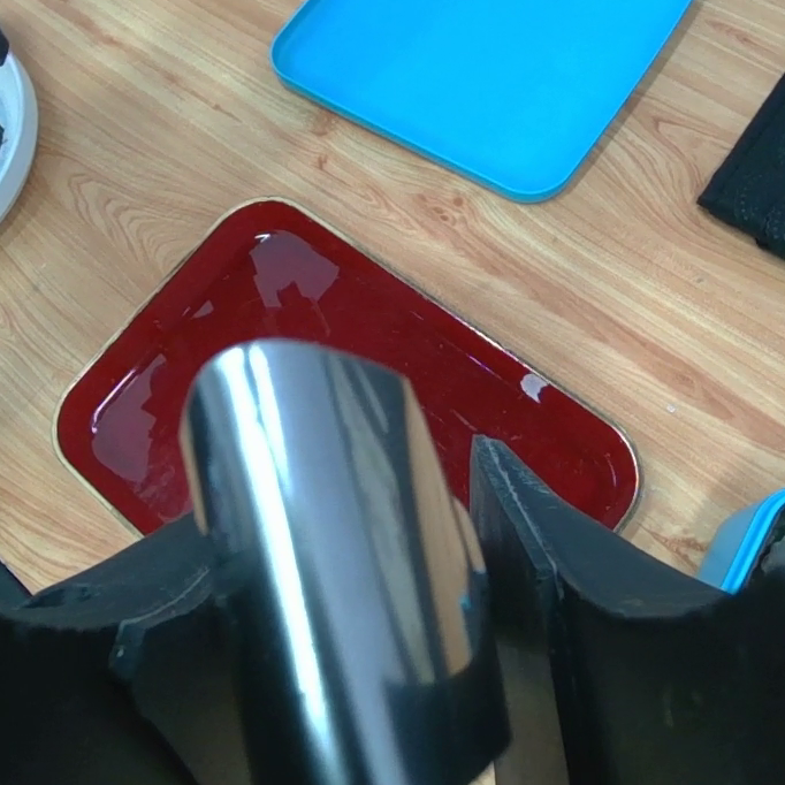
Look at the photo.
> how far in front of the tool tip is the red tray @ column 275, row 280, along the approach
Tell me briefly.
7.6 inches in the pointing direction.
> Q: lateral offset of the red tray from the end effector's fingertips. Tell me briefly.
Looks like 2.2 inches left.
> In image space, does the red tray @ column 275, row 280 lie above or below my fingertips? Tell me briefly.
In the photo, the red tray @ column 275, row 280 is above the fingertips.
